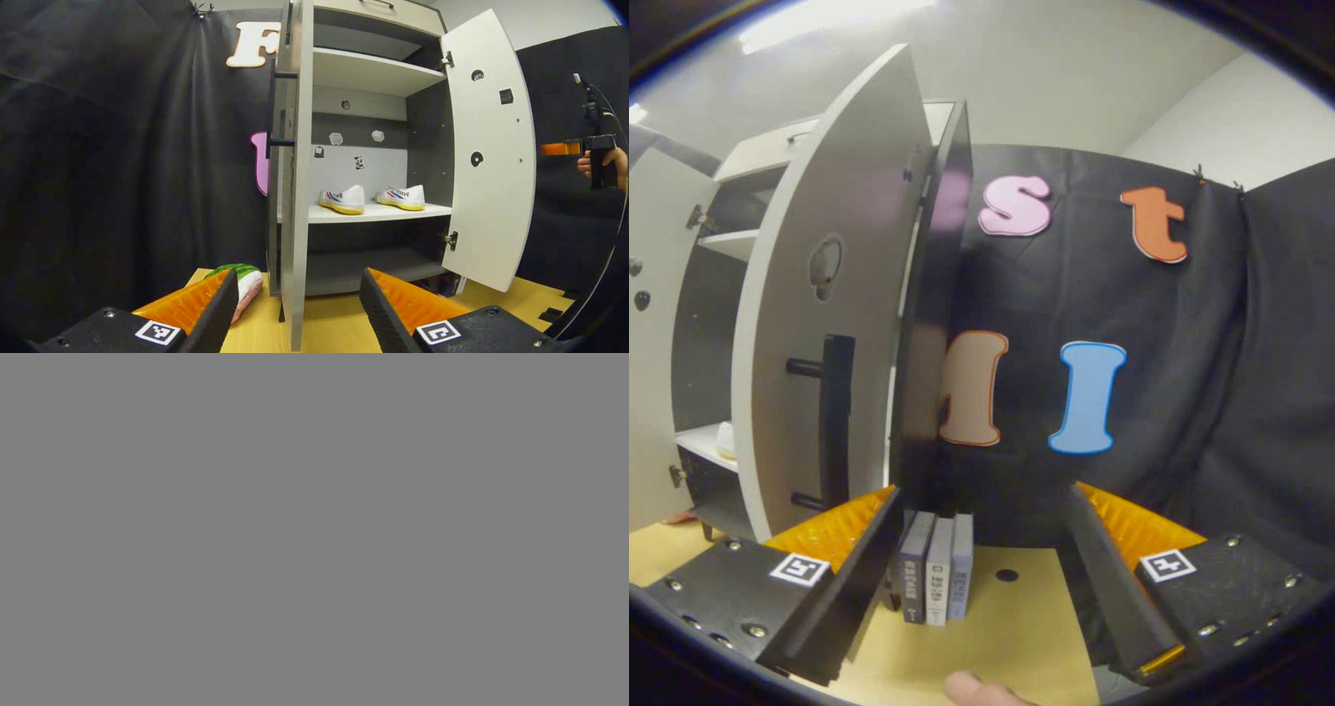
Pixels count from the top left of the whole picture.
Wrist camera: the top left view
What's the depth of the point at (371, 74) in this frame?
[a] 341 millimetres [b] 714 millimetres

[b]

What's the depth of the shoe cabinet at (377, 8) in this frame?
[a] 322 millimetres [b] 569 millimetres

[b]

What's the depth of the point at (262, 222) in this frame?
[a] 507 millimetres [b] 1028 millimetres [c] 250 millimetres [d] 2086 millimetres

[b]

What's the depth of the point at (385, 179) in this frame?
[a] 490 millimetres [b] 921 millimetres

[b]

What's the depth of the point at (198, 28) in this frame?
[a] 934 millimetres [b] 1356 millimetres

[a]

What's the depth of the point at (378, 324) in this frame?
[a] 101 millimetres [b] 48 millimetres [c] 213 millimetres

[a]

